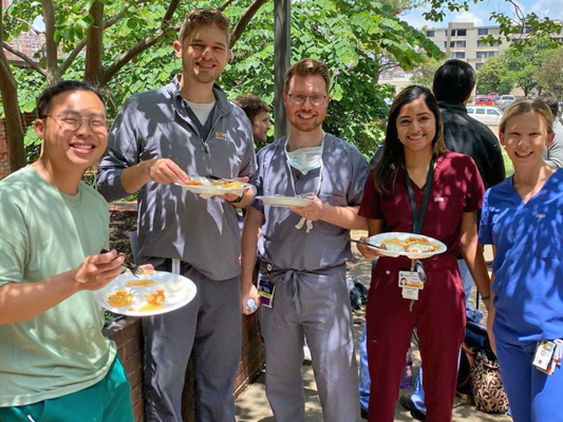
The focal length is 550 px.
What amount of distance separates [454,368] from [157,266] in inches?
66.3

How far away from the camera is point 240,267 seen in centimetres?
313

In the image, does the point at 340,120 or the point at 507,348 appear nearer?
the point at 507,348

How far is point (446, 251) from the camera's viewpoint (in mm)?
2938

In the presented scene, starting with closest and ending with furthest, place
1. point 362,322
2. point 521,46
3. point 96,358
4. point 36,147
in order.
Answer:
point 96,358, point 362,322, point 521,46, point 36,147

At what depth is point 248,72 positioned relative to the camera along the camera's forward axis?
8.07 m

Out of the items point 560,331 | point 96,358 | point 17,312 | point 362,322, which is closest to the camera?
point 17,312

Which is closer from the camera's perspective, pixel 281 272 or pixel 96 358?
pixel 96 358

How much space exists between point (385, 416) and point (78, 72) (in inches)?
321

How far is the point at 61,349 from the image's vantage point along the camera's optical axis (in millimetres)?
1925

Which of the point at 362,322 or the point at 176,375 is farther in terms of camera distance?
the point at 362,322

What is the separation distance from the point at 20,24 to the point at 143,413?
245 inches

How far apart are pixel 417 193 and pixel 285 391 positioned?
4.57ft

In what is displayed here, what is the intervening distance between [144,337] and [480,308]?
14.1 feet

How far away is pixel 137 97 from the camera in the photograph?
2.84 metres

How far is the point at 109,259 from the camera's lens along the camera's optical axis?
5.49 ft

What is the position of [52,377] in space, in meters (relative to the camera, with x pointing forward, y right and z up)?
(1.88, -0.78, -0.57)

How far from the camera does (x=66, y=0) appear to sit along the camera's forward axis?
21.7 feet

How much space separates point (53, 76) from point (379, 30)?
3.55 metres

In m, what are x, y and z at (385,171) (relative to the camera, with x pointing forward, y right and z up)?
(3.00, 0.57, 0.22)

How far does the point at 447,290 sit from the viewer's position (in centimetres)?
290

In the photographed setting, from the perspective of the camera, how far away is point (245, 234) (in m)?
3.21

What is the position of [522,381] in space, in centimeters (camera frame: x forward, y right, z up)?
(256, 112, -80)
